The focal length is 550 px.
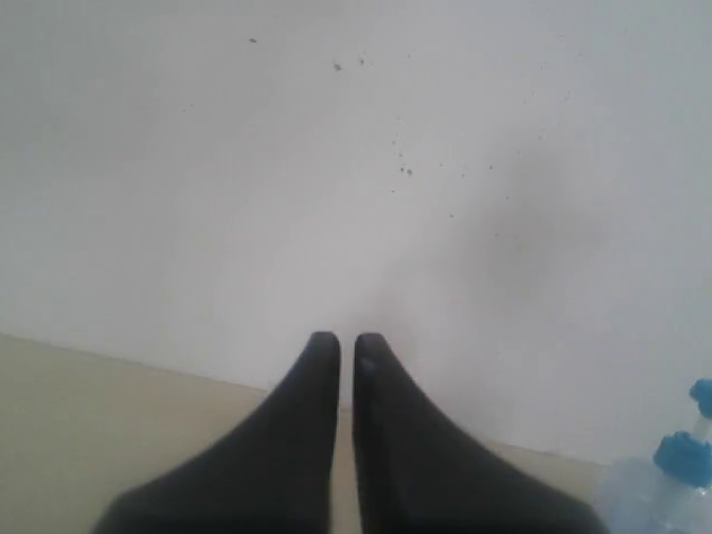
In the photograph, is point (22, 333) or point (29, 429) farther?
point (22, 333)

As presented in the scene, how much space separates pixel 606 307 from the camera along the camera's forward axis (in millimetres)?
643

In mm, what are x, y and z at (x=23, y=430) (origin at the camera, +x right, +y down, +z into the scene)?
(-309, 152, 529)

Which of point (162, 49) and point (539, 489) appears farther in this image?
point (162, 49)

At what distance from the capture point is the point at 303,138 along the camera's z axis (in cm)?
58.2

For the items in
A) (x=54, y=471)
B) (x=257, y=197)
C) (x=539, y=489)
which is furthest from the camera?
(x=257, y=197)

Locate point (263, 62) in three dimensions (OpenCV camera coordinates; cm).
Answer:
(-9.3, -20.7, 55.6)

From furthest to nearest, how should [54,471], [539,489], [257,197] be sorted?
1. [257,197]
2. [54,471]
3. [539,489]

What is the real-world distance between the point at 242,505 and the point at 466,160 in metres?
0.56

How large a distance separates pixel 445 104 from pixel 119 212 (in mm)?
372

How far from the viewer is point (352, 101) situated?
0.57m

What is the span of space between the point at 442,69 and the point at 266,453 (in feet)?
1.78

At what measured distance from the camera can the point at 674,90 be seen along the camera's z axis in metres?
0.56

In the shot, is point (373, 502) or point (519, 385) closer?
point (373, 502)

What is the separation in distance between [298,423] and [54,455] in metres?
0.53

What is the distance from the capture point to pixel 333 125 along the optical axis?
0.58 m

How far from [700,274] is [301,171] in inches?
18.01

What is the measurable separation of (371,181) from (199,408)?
319 mm

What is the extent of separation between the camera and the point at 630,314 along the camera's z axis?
0.65 m

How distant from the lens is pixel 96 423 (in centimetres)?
56.5

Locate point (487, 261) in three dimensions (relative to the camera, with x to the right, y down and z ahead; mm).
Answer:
(148, -7, 626)

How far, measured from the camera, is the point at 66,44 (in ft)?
1.82

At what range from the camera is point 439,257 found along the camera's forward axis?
626 mm
